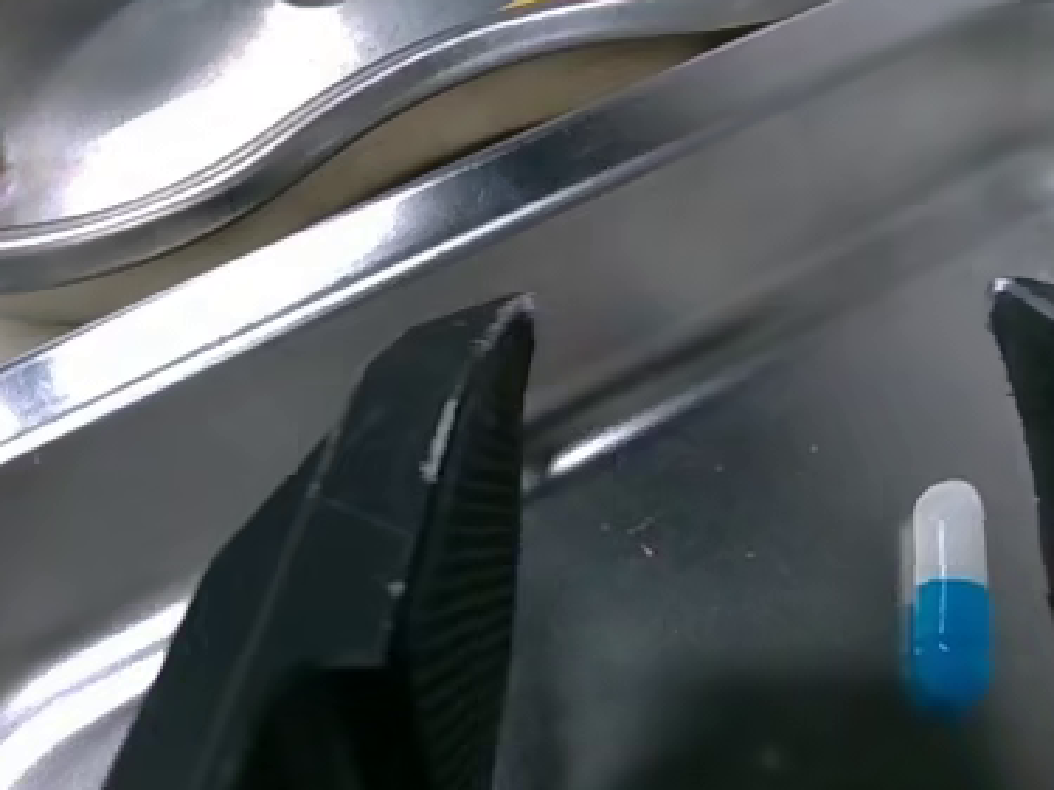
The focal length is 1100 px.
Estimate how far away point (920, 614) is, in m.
0.116
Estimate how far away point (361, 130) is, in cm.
13.8
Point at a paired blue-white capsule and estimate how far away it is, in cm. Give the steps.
Pixel: (948, 558)
Opposite edges: (943, 482), (950, 712)
Size in the image = sqrt((950 - 943)^2 + (712 - 482)^2) = 230 px
True size ≈ 2.5 cm
Depth = focal length * true size / size in the image = 1100 * 2.5 / 230 = 12.0 cm
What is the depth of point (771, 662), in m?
0.116
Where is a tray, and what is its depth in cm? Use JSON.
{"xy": [760, 243], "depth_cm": 13.2}
